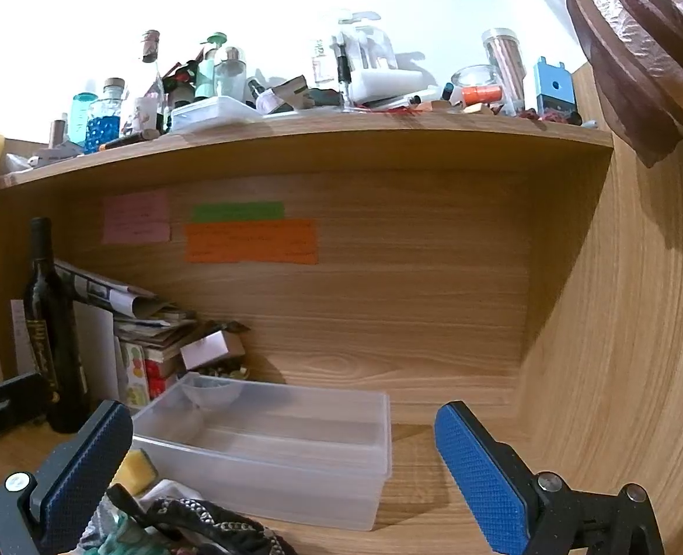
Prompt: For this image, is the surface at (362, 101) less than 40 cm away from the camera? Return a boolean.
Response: True

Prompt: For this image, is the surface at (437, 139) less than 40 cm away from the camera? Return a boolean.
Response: True

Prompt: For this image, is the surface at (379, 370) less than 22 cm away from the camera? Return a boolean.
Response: False

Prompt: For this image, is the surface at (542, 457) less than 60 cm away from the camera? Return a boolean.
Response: True

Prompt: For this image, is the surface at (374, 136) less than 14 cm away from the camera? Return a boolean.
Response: False

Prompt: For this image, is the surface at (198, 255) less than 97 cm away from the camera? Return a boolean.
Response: True

